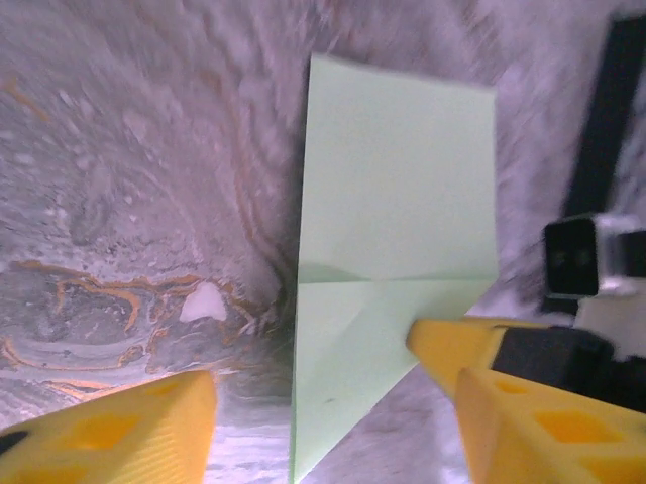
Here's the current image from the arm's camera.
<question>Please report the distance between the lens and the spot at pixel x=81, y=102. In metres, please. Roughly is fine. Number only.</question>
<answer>0.13</answer>
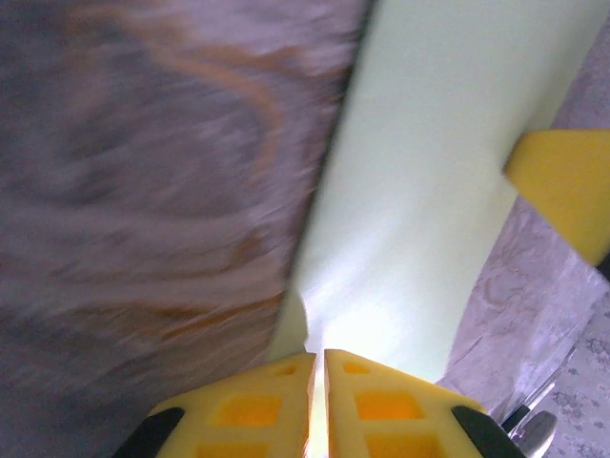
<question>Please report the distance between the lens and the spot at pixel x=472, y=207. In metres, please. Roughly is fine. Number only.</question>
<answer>0.11</answer>
